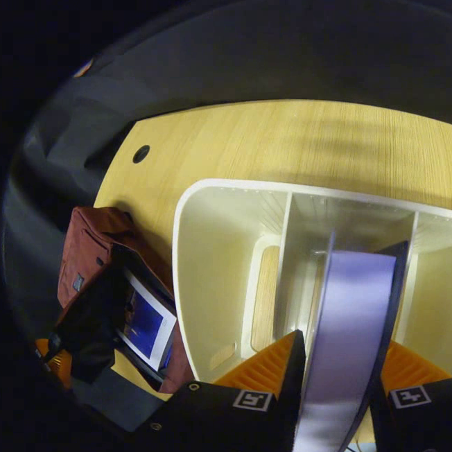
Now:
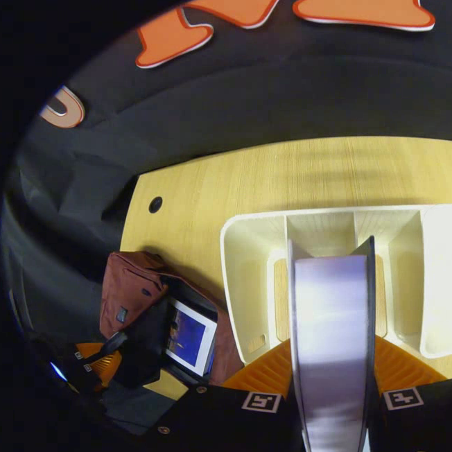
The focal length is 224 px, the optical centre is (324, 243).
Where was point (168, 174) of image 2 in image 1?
[164, 122]
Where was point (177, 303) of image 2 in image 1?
[132, 279]
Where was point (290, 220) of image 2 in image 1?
[295, 199]
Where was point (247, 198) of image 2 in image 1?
[246, 160]
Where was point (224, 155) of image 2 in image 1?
[232, 106]
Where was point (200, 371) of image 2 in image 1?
[156, 367]
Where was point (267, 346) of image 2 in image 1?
[238, 352]
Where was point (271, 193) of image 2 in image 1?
[278, 159]
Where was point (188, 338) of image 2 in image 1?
[143, 325]
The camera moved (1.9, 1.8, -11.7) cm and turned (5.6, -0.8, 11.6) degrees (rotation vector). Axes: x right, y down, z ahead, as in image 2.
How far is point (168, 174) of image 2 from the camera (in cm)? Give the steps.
Same point in image 1: (164, 122)
Lens distortion: too large to triangulate
Depth ≈ 51.1 cm
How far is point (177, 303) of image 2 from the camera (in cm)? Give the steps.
Same point in image 1: (132, 279)
Lens distortion: too large to triangulate
Depth ≈ 36.9 cm
